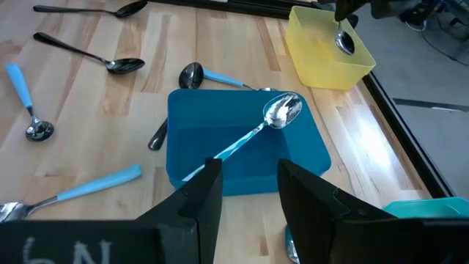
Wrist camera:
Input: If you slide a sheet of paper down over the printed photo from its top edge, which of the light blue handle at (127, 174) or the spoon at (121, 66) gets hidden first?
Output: the spoon
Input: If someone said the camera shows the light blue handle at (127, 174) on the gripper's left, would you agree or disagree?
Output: agree
